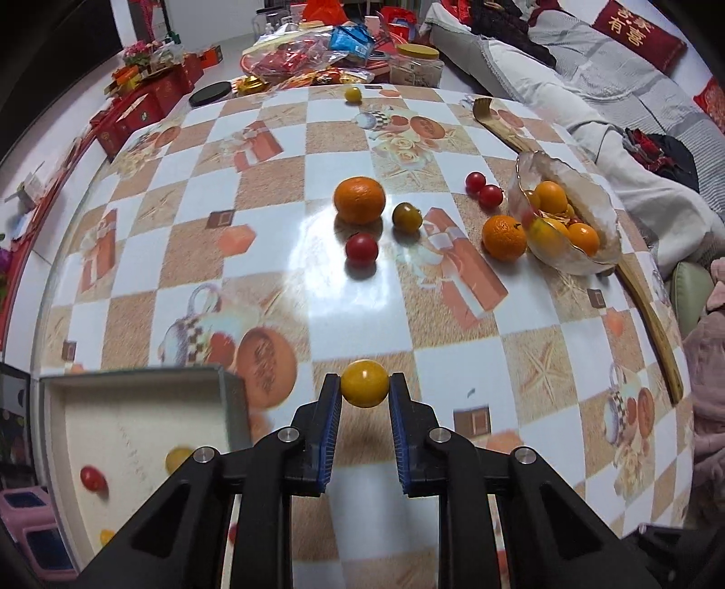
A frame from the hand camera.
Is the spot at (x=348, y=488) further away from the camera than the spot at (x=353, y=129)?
nope
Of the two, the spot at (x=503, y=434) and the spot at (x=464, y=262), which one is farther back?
the spot at (x=464, y=262)
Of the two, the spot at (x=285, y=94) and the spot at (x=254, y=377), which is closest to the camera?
the spot at (x=254, y=377)
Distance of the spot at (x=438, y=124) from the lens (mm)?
~276 mm
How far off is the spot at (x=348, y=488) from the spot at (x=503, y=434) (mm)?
~103 mm
